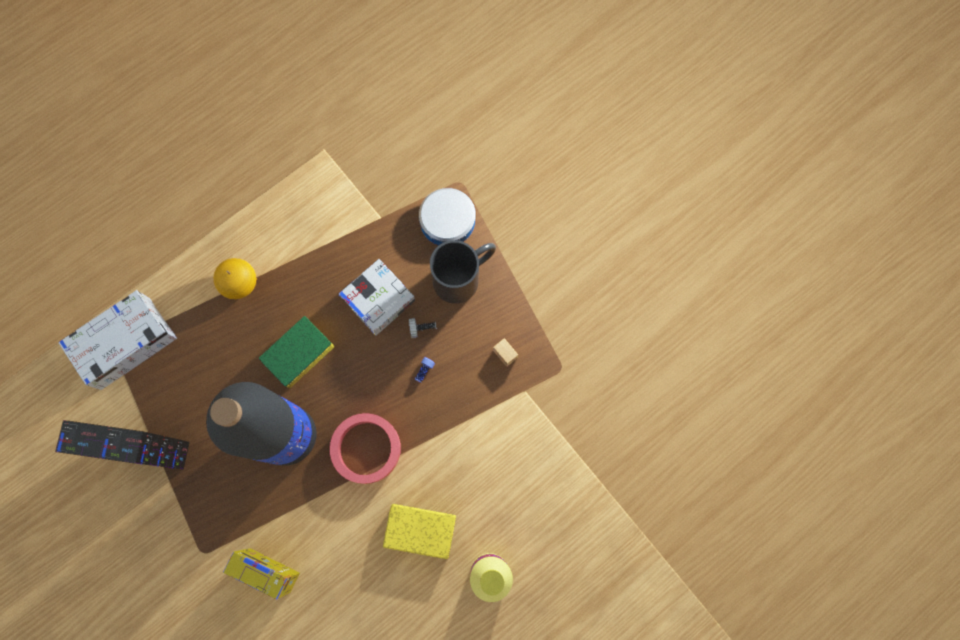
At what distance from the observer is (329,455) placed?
3.919ft

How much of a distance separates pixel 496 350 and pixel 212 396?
1.390ft

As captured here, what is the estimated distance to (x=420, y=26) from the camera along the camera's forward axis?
2.04 m

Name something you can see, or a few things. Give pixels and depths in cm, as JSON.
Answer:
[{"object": "bottle", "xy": [260, 425], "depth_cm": 94.5}, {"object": "box", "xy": [261, 573], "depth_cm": 107.5}]

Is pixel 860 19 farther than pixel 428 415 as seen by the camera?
Yes

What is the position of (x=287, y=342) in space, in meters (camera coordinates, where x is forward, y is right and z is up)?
(1.201, -0.281, -0.033)

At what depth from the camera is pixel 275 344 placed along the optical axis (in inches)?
47.26

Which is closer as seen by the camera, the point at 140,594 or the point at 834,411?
the point at 140,594

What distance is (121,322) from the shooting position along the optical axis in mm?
1181

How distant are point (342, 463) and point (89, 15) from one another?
1498 millimetres

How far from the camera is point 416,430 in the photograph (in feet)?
3.95

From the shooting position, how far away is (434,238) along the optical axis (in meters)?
1.24

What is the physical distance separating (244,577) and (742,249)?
4.412ft

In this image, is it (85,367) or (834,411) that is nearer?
(85,367)

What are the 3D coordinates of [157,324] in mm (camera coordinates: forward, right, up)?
(1181, -463, -6)

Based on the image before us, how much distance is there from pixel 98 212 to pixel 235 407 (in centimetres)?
124.5

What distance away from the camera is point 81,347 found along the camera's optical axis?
1172 millimetres

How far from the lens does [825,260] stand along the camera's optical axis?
6.280ft
